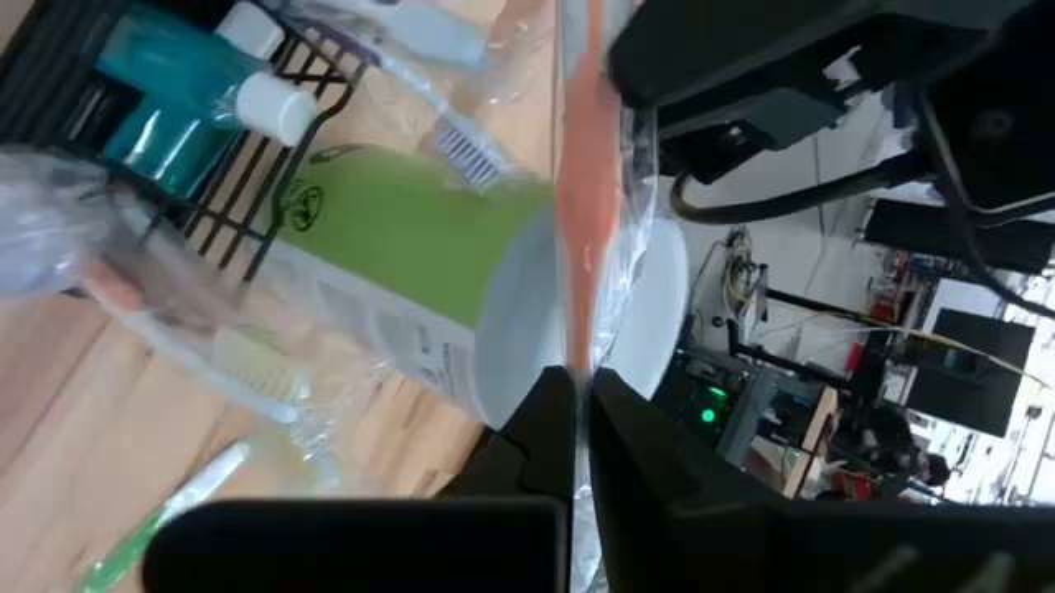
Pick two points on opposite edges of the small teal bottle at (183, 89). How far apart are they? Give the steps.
Actual span ≈ 7.4 cm
Edges: (125, 120), (280, 40)
Span in the image = √((280 − 125)² + (120 − 40)²) = 174 px
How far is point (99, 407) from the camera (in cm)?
26.3
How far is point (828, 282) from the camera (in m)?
5.122
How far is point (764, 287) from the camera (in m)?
3.907
